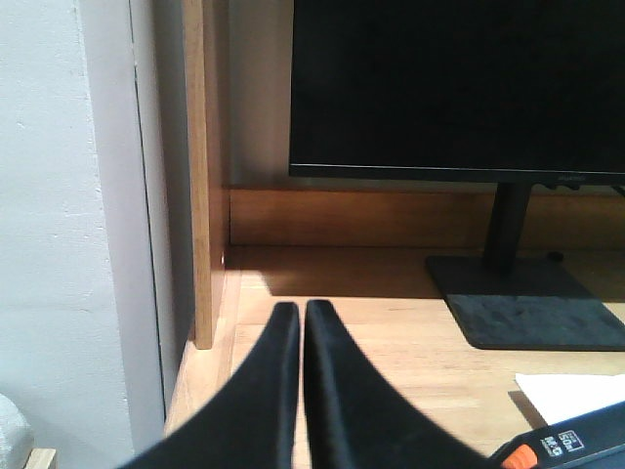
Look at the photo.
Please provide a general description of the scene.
The photo shows a light wooden work surface with a black monitor standing on it, in front of a wooden back panel. A white sheet and a dark object with an orange part lie toward the lower right, while a pale wall stands on the left. Two dark gripper fingers extend into view from the bottom.

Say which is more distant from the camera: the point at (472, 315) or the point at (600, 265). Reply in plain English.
The point at (600, 265), it's more distant.

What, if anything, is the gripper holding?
The gripper does not appear to be holding anything.

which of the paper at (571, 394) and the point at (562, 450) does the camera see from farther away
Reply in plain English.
The paper lies farther out.

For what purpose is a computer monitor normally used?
It is normally used to display visual output from a computer.

